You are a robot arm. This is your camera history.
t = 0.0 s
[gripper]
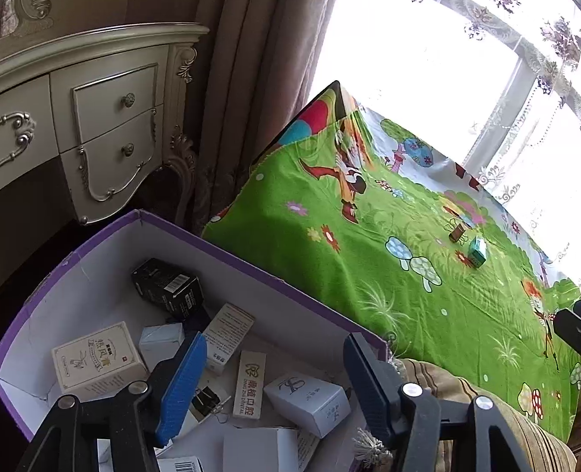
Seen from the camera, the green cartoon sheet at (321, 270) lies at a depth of 26cm.
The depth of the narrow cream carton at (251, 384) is 26cm.
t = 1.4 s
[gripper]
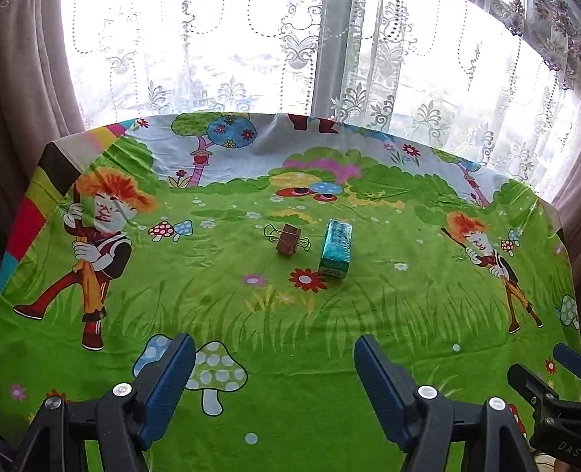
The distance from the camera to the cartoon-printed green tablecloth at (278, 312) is 25cm.
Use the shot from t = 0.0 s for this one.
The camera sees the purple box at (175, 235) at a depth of 26cm.
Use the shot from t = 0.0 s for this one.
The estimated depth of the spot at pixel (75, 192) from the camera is 37cm.
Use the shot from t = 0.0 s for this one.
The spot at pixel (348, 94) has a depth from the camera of 52cm.
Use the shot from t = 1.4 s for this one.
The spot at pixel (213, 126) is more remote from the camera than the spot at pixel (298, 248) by 18cm.
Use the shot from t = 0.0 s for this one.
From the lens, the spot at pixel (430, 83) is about 59cm away.
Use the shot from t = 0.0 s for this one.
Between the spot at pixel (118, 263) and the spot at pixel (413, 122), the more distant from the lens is the spot at pixel (413, 122).
